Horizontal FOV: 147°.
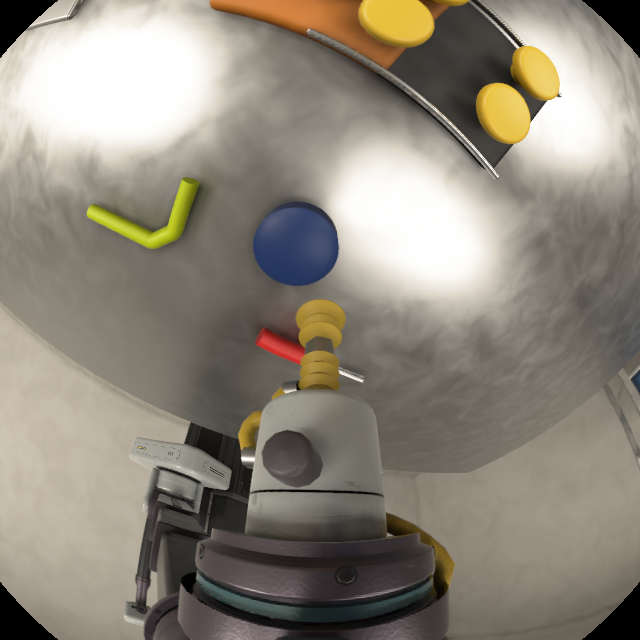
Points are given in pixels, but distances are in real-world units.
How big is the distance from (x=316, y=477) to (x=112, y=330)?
1.256 ft

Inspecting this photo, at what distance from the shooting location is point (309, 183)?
0.172m

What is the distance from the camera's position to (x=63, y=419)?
4.798 feet

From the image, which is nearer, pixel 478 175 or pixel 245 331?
pixel 478 175

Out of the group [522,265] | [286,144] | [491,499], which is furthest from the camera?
[491,499]

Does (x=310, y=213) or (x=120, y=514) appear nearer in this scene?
(x=310, y=213)

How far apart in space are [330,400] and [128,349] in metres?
0.381

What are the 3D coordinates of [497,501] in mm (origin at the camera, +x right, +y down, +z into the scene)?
(2433, 2488, 2145)

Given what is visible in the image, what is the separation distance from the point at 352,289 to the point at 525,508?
387.1 cm

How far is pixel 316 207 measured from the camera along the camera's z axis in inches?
7.13

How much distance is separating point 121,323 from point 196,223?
205 millimetres

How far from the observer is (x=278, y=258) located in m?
0.187

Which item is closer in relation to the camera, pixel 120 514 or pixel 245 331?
pixel 245 331

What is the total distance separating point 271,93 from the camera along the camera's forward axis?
0.124m

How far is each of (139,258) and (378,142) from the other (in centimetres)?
25.0

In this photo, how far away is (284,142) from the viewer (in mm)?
151

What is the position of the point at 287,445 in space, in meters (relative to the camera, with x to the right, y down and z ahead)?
(-0.007, 0.026, 0.047)

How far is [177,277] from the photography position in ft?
0.742

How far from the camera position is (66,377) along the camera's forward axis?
1.733 m

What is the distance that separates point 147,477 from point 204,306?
2735 millimetres

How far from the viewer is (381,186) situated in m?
0.172

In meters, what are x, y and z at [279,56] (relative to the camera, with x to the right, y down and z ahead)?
(-0.029, -0.187, 0.104)

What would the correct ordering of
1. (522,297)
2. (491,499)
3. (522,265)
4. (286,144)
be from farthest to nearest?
(491,499)
(522,297)
(522,265)
(286,144)
